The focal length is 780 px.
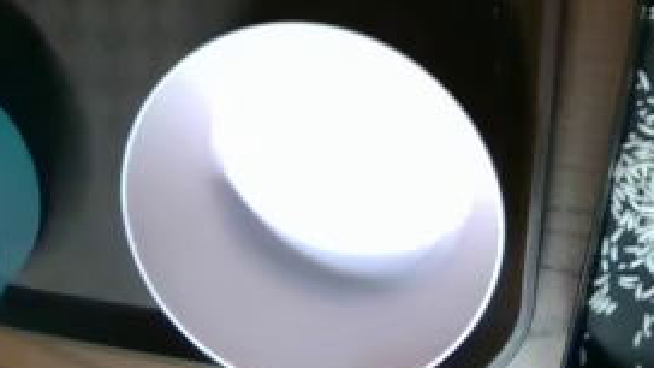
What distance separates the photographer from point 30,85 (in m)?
0.30

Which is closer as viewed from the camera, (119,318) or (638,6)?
(638,6)

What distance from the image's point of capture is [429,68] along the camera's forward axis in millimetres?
260

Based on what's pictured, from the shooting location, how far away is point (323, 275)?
0.934 feet

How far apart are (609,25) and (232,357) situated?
160mm

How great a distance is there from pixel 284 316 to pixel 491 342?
0.07 m

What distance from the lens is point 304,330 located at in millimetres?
271

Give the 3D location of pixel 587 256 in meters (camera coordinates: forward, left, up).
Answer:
(0.265, -0.088, -0.024)

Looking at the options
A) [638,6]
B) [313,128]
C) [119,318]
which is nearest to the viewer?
[638,6]

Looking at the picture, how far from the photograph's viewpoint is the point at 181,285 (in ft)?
0.86

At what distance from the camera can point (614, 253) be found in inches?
10.41

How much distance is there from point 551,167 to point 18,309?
0.23 meters

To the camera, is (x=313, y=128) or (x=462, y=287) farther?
(x=313, y=128)

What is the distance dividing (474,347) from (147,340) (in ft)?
0.43

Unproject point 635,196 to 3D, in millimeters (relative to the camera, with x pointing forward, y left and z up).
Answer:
(256, -101, -4)

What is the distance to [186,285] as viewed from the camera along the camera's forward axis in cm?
26.4

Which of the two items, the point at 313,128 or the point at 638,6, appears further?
the point at 313,128

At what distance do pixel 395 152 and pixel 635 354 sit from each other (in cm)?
10.8

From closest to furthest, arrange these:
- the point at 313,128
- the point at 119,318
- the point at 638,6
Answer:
1. the point at 638,6
2. the point at 313,128
3. the point at 119,318

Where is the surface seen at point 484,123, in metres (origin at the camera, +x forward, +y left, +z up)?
(0.261, -0.053, 0.020)

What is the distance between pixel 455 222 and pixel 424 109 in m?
0.04

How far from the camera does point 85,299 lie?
1.081 feet

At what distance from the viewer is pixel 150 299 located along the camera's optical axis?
0.32 metres
